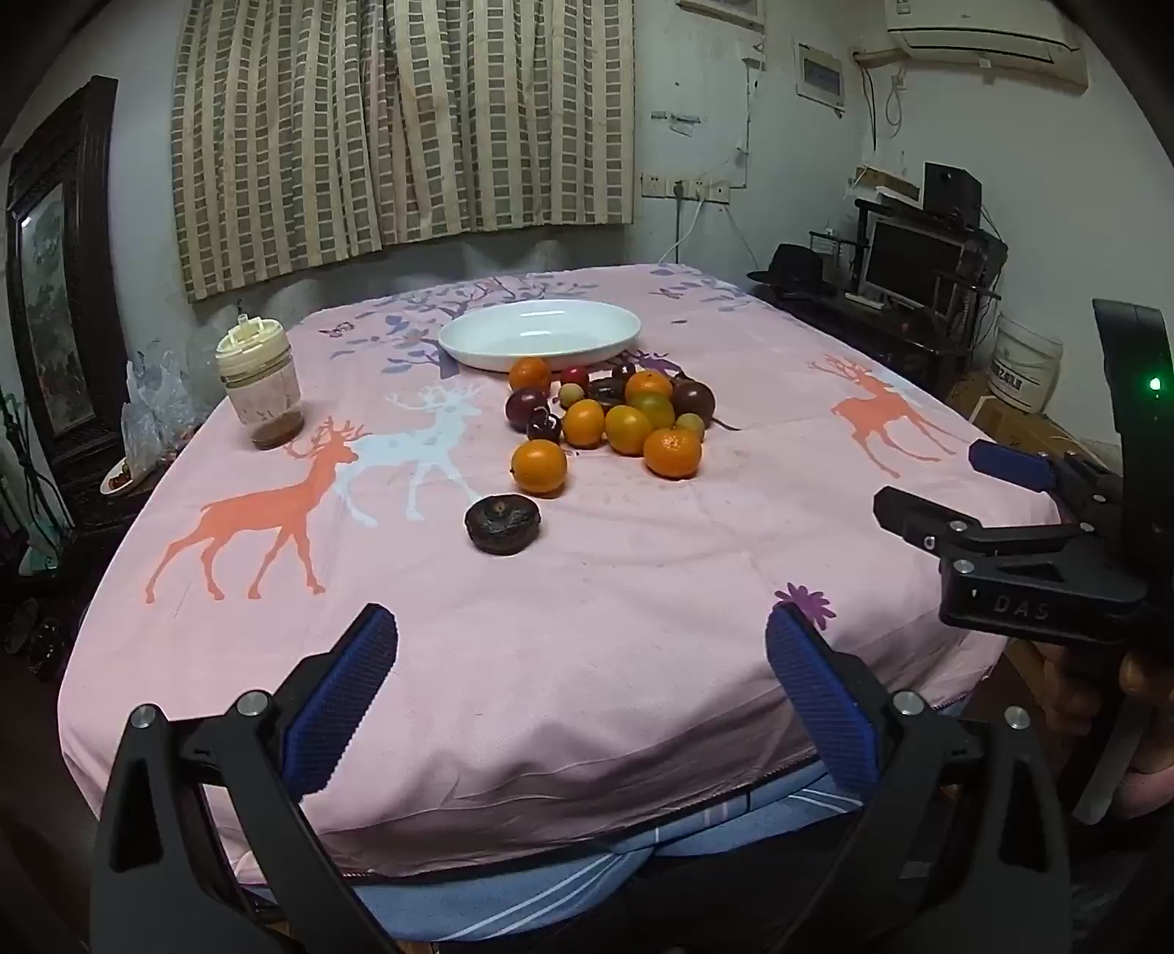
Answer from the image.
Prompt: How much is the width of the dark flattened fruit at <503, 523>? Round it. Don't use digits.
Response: Two inches.

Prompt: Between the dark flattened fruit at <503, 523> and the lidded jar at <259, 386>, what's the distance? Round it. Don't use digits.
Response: Twelve inches.

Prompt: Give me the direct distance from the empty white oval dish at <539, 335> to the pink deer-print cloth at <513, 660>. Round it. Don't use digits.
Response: Nineteen inches.

